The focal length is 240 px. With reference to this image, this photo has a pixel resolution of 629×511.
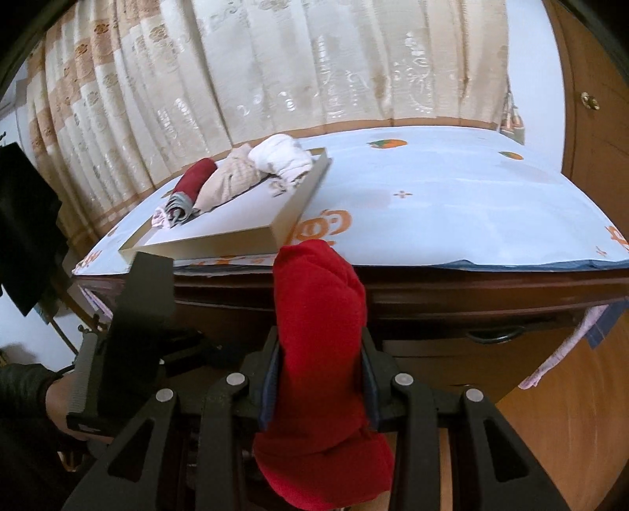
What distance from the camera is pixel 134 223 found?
1.633ft

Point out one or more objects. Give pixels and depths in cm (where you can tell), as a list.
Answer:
- dark wood dresser (452, 311): 17.1 cm
- flat white box (219, 232)
- pale cloth (452, 204): 21.2 cm
- red underwear roll (319, 314): 10.3 cm

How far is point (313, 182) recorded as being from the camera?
0.998 feet

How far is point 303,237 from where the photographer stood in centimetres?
22.4

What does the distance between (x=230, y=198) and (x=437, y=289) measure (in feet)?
1.088

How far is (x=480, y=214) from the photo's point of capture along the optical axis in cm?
19.0

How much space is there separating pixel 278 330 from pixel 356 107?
649 millimetres

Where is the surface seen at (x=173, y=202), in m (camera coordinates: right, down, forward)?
(-0.224, -0.106, 0.316)

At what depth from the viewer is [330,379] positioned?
0.294 ft

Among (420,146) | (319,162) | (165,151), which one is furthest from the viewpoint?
(165,151)

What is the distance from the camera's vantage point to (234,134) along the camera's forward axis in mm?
659

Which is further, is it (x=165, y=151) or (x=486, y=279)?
(x=165, y=151)

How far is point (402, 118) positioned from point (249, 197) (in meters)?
0.484

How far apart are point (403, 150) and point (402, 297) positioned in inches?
12.39

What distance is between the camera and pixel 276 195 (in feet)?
1.067

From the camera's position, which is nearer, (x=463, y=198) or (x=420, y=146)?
(x=463, y=198)

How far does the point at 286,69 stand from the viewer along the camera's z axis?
48.2 centimetres

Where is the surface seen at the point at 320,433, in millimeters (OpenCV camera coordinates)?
(1, 66, 82)
